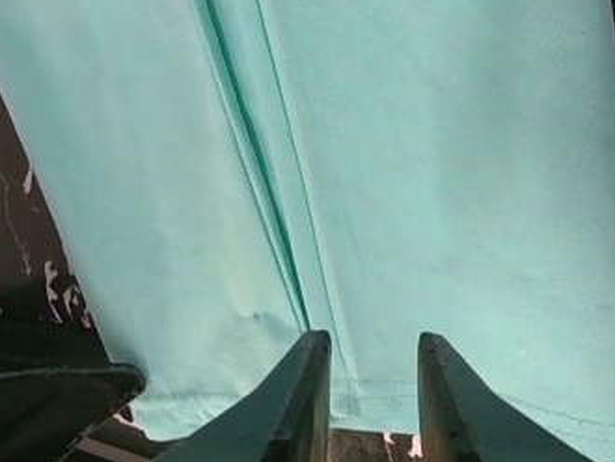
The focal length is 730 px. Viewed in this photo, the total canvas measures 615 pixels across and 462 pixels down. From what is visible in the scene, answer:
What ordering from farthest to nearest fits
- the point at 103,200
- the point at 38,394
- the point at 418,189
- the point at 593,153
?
1. the point at 103,200
2. the point at 38,394
3. the point at 418,189
4. the point at 593,153

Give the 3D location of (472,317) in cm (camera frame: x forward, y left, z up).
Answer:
(22.6, -5.2, -2.7)

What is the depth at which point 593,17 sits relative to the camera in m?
0.175

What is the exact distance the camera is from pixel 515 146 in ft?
0.653

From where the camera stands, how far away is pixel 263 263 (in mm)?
263

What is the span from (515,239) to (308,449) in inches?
4.62

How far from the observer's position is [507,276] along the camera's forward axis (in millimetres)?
214

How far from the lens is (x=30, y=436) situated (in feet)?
0.926

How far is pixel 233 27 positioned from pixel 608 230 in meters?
0.129

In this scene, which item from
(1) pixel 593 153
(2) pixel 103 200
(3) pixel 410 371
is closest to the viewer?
(1) pixel 593 153

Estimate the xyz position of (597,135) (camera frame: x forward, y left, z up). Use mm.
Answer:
(186, -76, 25)

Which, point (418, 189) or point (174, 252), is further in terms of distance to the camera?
point (174, 252)

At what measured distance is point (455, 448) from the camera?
8.7 cm

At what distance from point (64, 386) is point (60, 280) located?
7.1 centimetres

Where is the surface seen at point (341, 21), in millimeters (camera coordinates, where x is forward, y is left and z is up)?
(213, -10, 61)

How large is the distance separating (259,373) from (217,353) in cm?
2.0

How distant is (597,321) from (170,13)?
0.166 metres

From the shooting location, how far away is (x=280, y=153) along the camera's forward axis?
0.240 meters

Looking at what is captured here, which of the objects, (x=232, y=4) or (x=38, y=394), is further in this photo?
(x=38, y=394)

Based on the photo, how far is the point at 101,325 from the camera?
0.327 meters

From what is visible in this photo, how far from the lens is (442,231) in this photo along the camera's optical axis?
0.222 metres

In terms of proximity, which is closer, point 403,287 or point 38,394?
point 403,287

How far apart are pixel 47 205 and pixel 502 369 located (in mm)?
205
